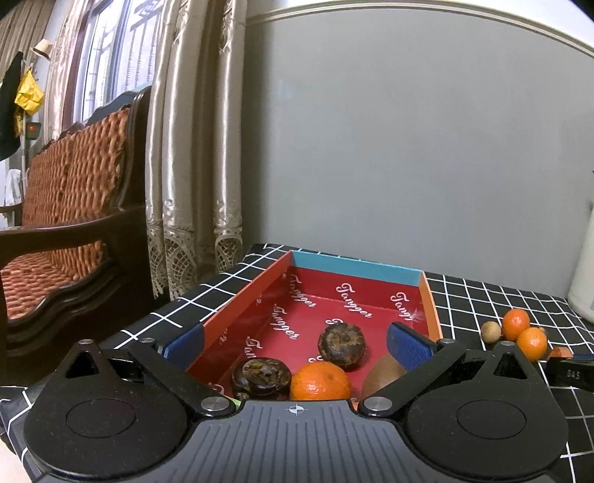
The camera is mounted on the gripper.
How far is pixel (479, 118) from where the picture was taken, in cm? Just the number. 36.5
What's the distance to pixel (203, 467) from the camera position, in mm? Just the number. 39
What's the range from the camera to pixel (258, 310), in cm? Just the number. 26.8
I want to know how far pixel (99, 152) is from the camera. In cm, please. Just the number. 60.0
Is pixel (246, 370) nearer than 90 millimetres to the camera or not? no
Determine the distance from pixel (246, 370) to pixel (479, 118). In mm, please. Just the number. 516
